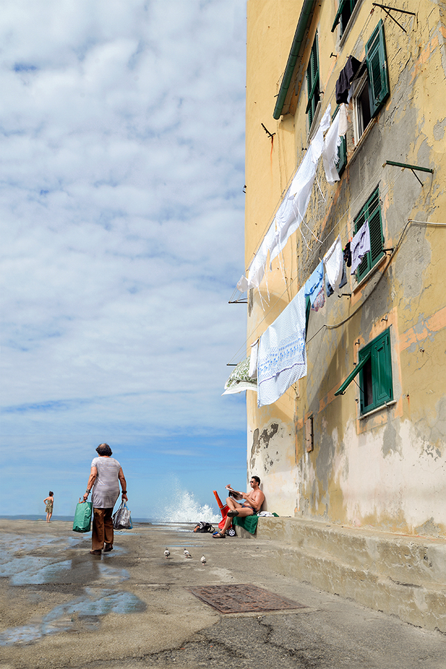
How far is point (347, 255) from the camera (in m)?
8.164
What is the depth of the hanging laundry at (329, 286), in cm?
871.1
